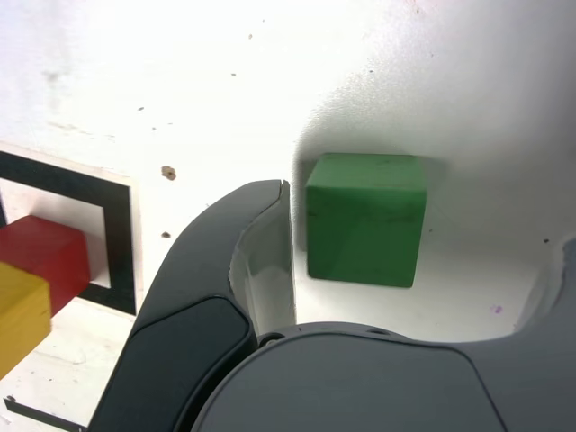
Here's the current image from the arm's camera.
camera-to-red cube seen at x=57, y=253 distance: 19.2cm
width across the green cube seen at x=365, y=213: 3.9cm
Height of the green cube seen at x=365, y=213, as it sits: 4.2cm
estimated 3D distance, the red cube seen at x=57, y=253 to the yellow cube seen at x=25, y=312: 3.6cm
